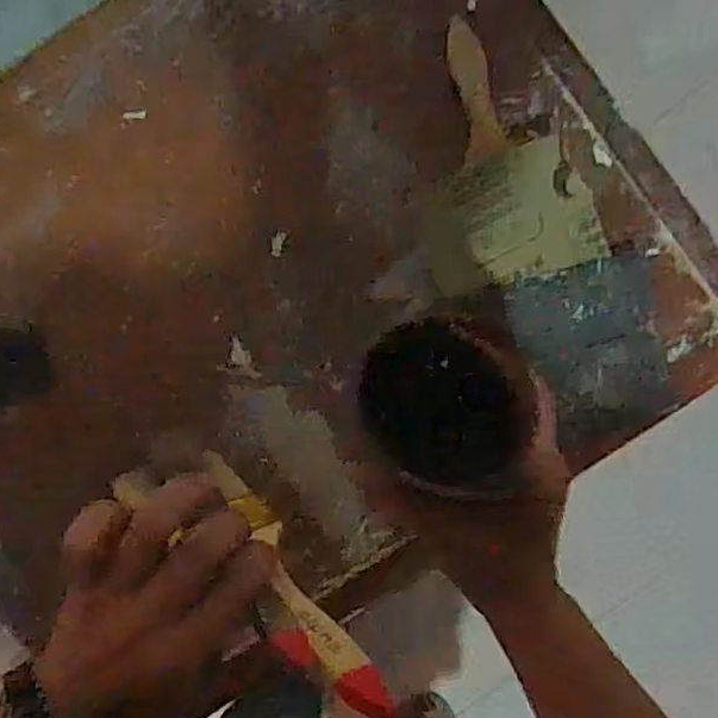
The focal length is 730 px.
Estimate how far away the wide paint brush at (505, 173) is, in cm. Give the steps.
Opposite edges: (458, 16), (458, 294)
Actual size across the line of sight ≈ 19.5 cm
Size in the image = 294 − 16 = 278 px
Depth = focal length × actual size / size in the image = 730 × 19.5 / 278 = 51.2 cm
